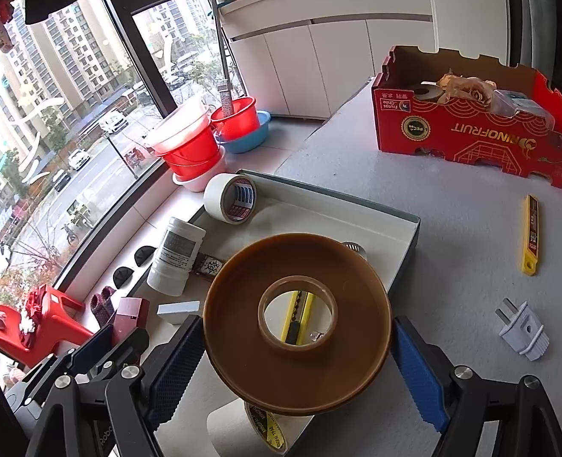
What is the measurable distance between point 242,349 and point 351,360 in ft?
0.151

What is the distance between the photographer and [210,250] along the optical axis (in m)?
0.271

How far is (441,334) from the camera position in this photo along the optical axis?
155mm

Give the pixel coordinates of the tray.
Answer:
(406, 241)

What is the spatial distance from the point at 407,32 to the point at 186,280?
109.9 cm

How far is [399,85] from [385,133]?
0.177m

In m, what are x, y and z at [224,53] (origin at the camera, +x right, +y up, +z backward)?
(-0.324, 0.973, -1.204)

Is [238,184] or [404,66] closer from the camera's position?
[238,184]

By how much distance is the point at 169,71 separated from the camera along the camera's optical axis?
1233 mm

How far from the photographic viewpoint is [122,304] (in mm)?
181

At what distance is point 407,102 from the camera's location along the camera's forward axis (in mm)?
235

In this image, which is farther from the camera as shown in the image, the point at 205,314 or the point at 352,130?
the point at 352,130

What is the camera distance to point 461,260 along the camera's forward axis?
0.185 meters

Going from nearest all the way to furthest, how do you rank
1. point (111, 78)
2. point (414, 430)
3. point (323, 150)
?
point (414, 430) < point (323, 150) < point (111, 78)

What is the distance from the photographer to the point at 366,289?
11.0 cm

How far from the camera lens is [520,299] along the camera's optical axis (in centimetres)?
14.2

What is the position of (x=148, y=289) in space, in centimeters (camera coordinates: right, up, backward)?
(-13.7, -6.0, -24.0)

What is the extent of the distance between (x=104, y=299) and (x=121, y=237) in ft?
1.532
